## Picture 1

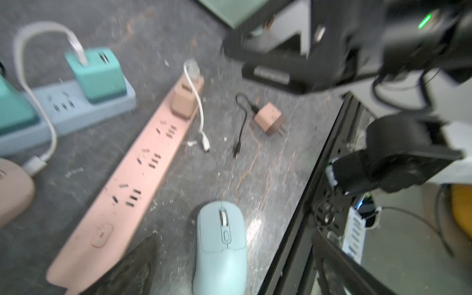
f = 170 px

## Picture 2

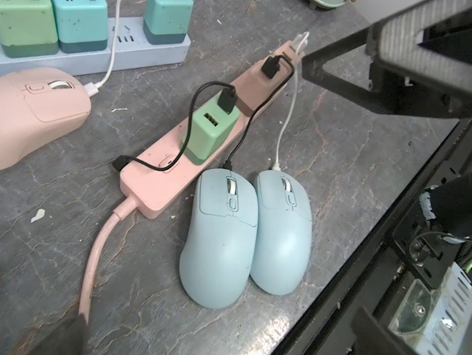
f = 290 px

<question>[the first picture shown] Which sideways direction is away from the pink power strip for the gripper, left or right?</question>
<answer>Right.</answer>
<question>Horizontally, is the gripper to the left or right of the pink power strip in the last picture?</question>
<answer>Right.</answer>
